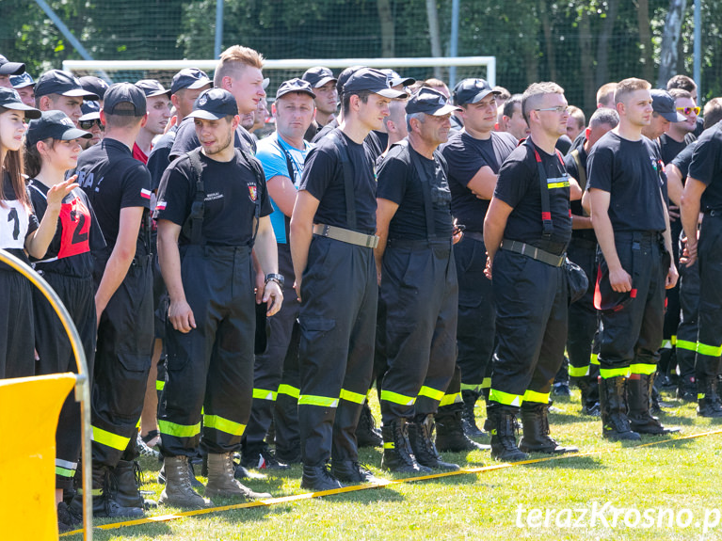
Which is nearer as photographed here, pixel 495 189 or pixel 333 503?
pixel 333 503

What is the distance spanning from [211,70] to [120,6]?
24.1ft

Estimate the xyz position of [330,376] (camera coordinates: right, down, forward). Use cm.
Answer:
(-17, 62, 1195)

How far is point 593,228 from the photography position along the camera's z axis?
1569cm

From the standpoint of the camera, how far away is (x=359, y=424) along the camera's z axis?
14.8 metres

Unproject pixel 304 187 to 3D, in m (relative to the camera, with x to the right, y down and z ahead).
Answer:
(-0.33, -0.48, 11.98)

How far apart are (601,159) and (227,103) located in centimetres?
452

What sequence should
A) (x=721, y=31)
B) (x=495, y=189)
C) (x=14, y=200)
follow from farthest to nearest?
1. (x=721, y=31)
2. (x=495, y=189)
3. (x=14, y=200)

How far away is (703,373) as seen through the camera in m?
16.9

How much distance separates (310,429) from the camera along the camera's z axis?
39.4 ft

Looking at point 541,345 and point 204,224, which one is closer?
point 204,224

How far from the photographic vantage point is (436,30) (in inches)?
1256

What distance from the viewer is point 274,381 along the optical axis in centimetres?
1343

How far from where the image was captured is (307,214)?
12.0 m

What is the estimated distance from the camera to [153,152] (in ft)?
42.3

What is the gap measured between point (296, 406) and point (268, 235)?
2.47 metres

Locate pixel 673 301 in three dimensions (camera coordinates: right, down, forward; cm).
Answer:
(292, 29, 1935)

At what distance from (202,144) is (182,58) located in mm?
21775

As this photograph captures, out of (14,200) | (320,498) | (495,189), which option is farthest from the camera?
(495,189)

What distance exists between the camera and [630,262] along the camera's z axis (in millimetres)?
14809

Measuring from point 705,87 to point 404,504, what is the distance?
2102 cm

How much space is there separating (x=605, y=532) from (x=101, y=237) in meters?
2.99

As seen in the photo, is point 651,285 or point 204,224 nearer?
point 204,224
